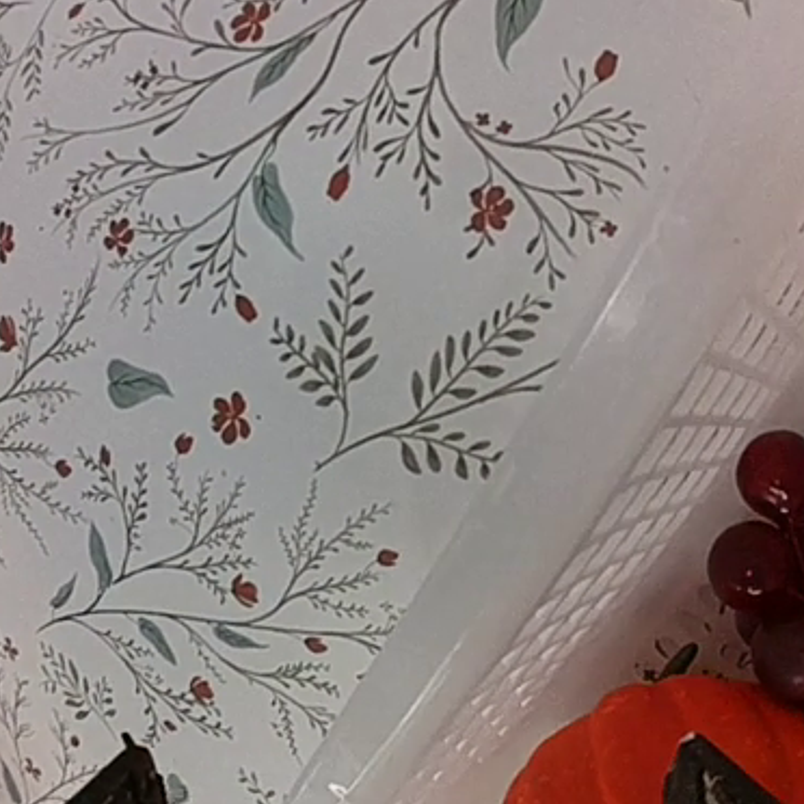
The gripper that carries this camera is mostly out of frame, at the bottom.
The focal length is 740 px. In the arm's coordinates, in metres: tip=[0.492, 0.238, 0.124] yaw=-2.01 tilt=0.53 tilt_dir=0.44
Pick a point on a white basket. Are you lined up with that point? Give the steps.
White basket: at (569, 571)
Where the gripper would land: (580, 550)
Offset right in the image ≈ -0.003 m
Offset up in the image ≈ -0.006 m
Image right, in the arm's axes = (cos(yaw), sin(yaw)) = (cos(-2.01), sin(-2.01)) = (-0.425, -0.905)
Image up, in the arm's axes = (-sin(yaw), cos(yaw)) = (0.905, -0.425)
Move = offset right · image right + offset up · image up = -0.003 · (-0.425, -0.905) + (-0.006) · (0.905, -0.425) = (-0.004, 0.005) m
Target = tip + move = (0.492, 0.238) + (-0.004, 0.005) = (0.488, 0.243) m
Length of the move = √((-0.004)² + 0.005²) = 0.006 m
Lined up (within 0.02 m)? 0.006 < 0.02, so yes
